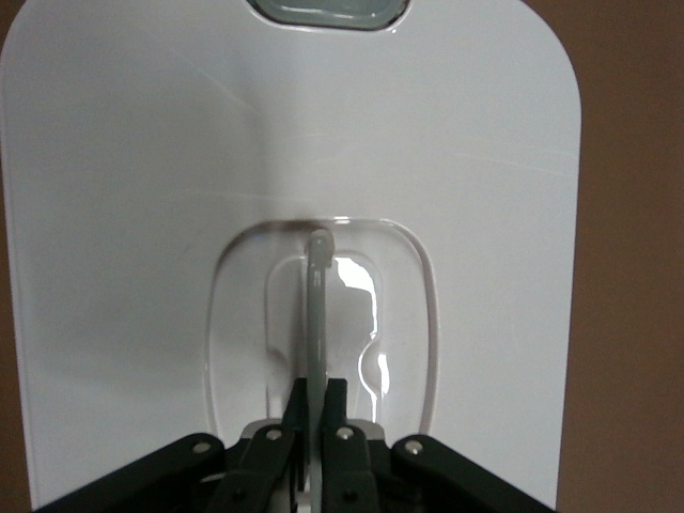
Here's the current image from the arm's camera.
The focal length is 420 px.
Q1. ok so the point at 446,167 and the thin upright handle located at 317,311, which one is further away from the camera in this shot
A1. The point at 446,167 is the more distant one.

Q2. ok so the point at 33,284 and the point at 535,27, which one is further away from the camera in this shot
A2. The point at 535,27 is the more distant one.

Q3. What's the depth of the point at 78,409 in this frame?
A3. About 18.9 cm from the camera.

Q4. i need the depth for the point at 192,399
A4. Depth: 19.8 cm.

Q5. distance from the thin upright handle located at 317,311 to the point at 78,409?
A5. That's roughly 12.2 cm.

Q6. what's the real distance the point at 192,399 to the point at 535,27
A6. Somewhere around 25.1 cm.

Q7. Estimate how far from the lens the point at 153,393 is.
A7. Its depth is about 19.3 cm.

